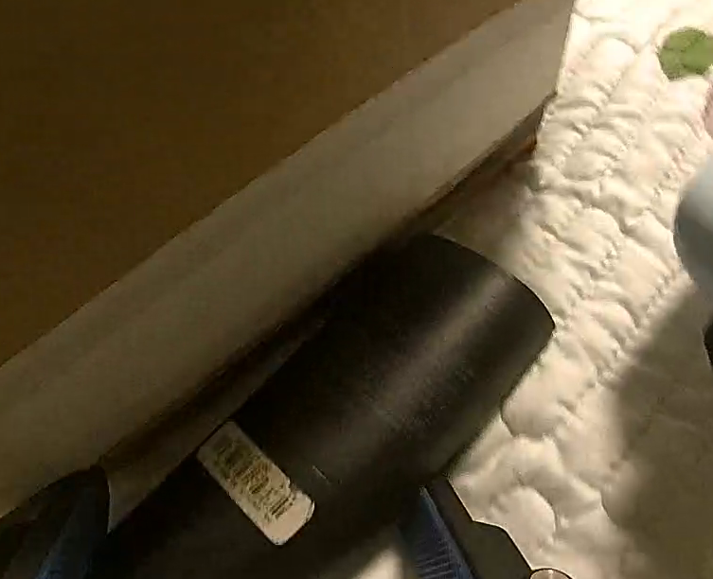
The depth of the black cylinder at pixel (366, 393) is 11 cm.
The depth of the cardboard box at pixel (45, 129) is 5 cm.
The depth of pixel (582, 136) is 15 cm.
The depth of pixel (695, 419) is 11 cm.
The depth of pixel (466, 2) is 9 cm.
The depth of pixel (332, 129) is 8 cm.
Measured from the camera, pixel (175, 396) is 11 cm away.
Pixel (618, 126) is at a depth of 15 cm.
